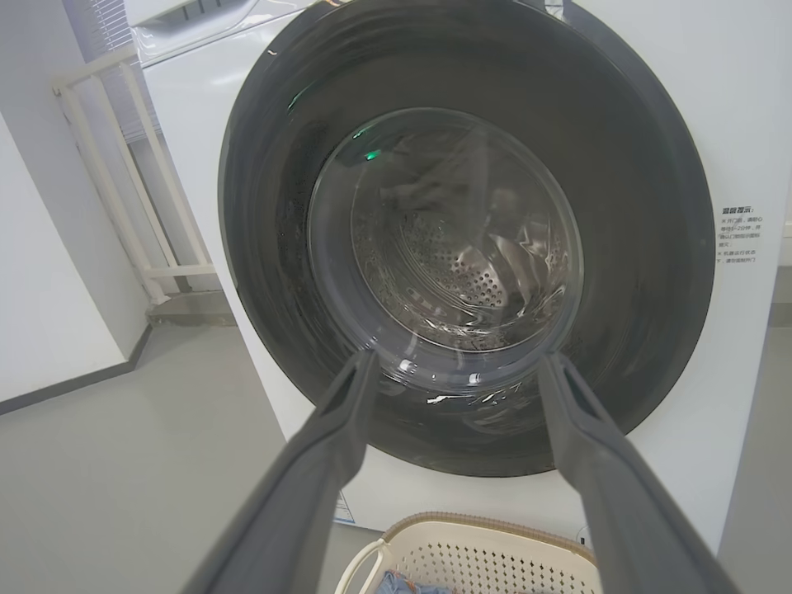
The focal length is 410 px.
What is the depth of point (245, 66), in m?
0.38
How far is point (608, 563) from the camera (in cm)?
6.5
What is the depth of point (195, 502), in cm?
83.2
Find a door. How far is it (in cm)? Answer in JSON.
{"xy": [266, 206], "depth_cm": 42.5}
